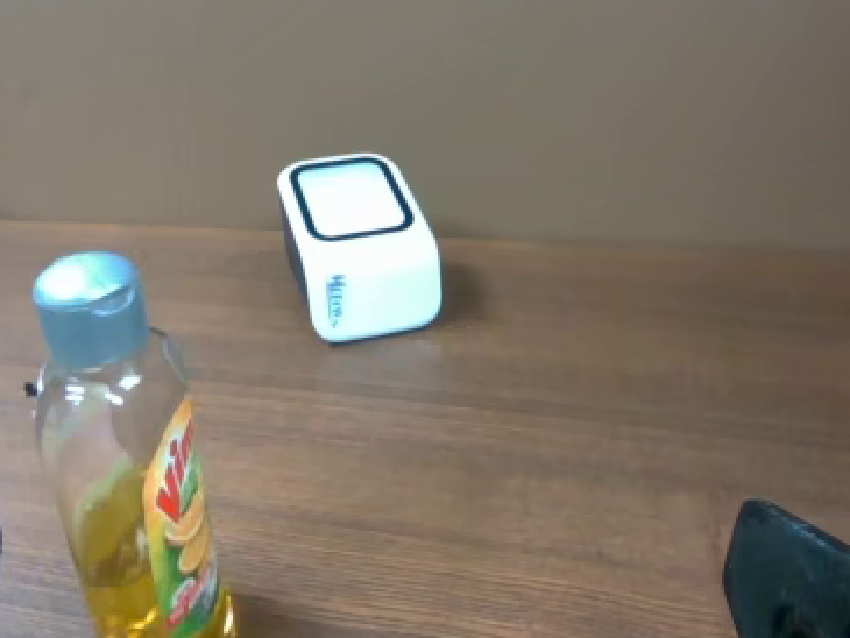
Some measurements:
If you traced a finger across the picture starting from its left side, would it hit the bottle at (115,415) after the white barcode scanner? Answer in JSON.
Answer: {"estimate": "no"}
If the bottle at (115,415) is tapped gently on its left side as the camera sees it, so it shifts a bit, are the white barcode scanner and the bottle at (115,415) further apart or closer together afterwards? Answer in JSON.
Answer: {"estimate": "closer together"}
